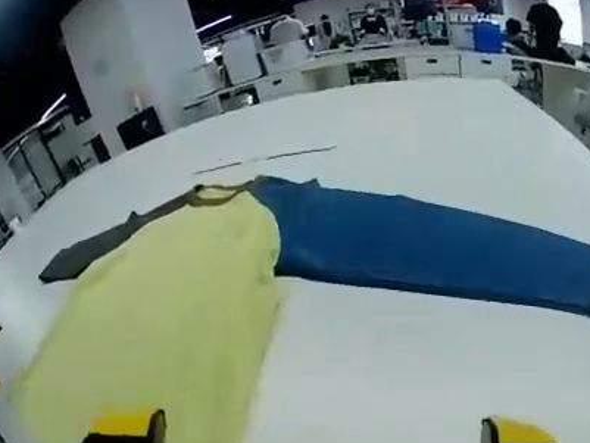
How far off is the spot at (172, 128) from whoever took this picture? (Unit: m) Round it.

2.67 metres

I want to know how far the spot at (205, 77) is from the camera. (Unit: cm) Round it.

244 centimetres

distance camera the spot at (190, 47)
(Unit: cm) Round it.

285 centimetres

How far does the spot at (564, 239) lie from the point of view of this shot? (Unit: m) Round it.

0.20 metres

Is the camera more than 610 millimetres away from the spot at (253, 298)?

no

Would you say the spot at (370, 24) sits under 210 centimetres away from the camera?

no

